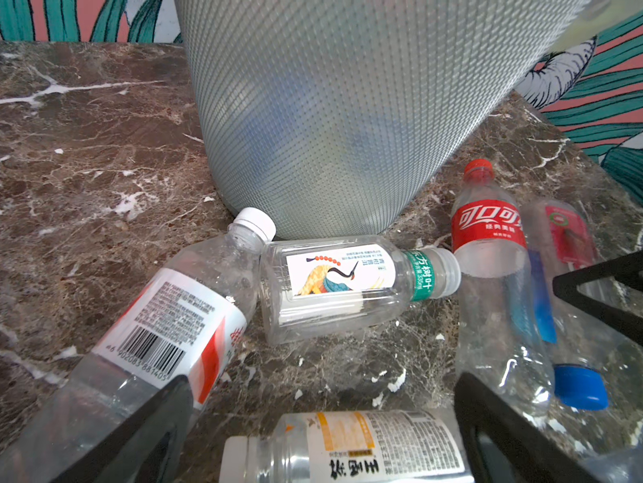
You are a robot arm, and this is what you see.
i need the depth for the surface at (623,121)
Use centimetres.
49cm from the camera.

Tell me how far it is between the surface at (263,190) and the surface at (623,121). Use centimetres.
approx 69cm

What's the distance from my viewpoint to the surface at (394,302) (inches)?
It's 7in away.

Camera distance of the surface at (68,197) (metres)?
Somewhere near 0.22m.

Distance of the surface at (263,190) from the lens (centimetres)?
Close to 20cm.

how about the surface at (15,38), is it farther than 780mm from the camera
No.

